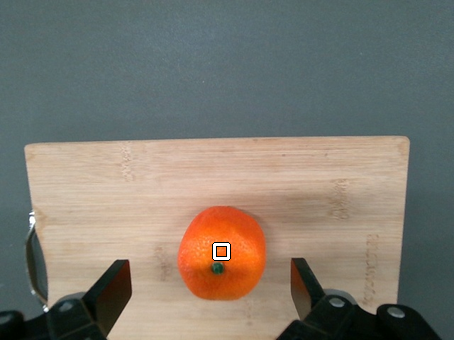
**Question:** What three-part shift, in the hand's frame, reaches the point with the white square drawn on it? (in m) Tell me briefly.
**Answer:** It's 0.005 m to the right, 0.006 m up and 0.026 m forward.

